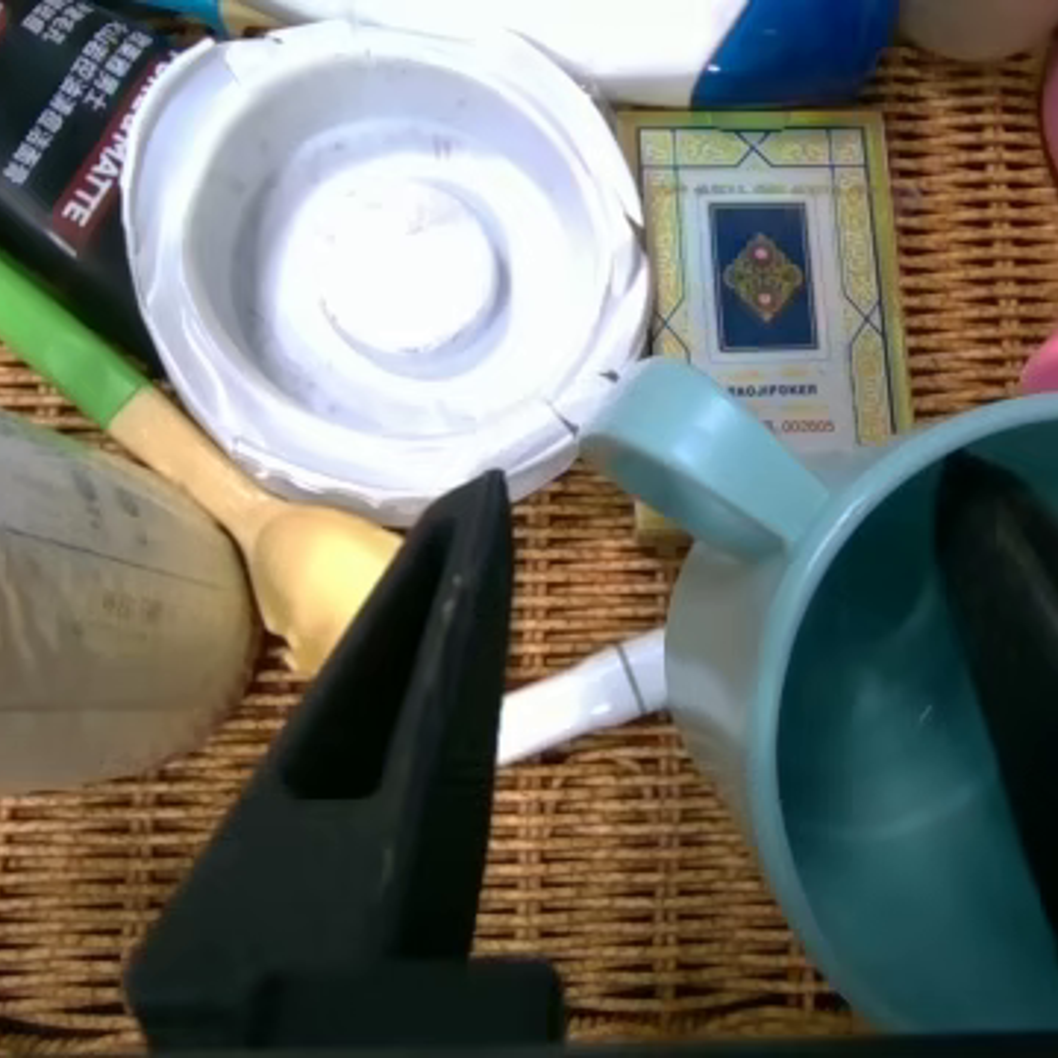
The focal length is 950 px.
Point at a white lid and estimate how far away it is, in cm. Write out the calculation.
Location: (380, 195)
Edge pixels: (144, 313), (635, 222)
Apparent span = sqrt((635 - 144)**2 + (313 - 222)**2) = 499 px
Real span ~ 10.0 cm
Depth = focal length * real span / apparent span = 950 * 10.0 / 499 = 19.0 cm
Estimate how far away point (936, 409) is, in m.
0.228
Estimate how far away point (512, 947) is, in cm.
20.2
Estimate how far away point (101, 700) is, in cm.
15.2
